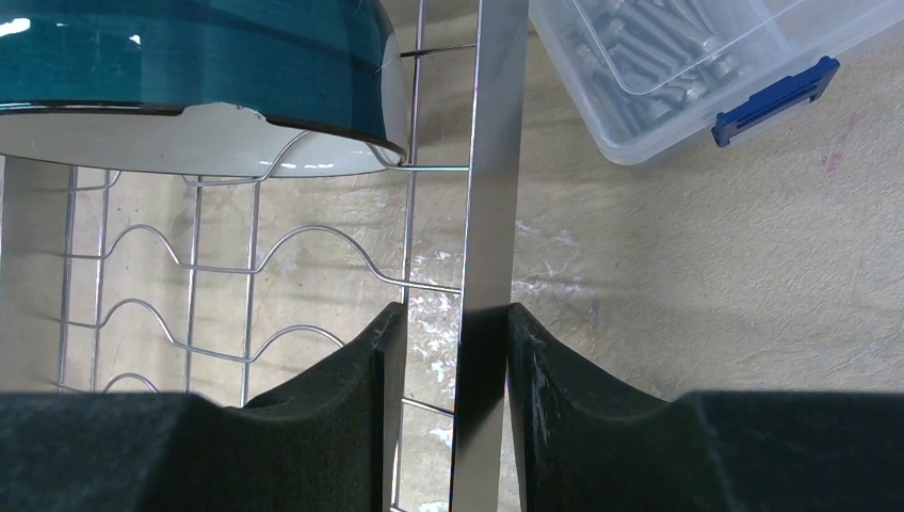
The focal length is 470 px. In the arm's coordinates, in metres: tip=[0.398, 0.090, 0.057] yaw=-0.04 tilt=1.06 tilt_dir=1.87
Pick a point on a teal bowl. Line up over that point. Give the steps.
Teal bowl: at (205, 88)
Where the gripper would land: (514, 308)
Error right in the picture ~ -0.011 m
Error up in the picture ~ 0.047 m
Picture right, in the arm's axes = (cos(yaw), sin(yaw)) = (cos(-0.04), sin(-0.04)) = (0.999, -0.040)
Picture up, in the arm's axes = (-sin(yaw), cos(yaw)) = (0.040, 0.999)
Move = error right * picture right + error up * picture up = -0.011 * (0.999, -0.040) + 0.047 * (0.040, 0.999) = (-0.009, 0.047) m
New position = tip + move = (0.398, 0.090) + (-0.009, 0.047) = (0.389, 0.137) m
Distance to move = sqrt((-0.009)**2 + 0.047**2) = 0.048 m
Already lined up (within 0.02 m)? 0.048 >= 0.02, so no
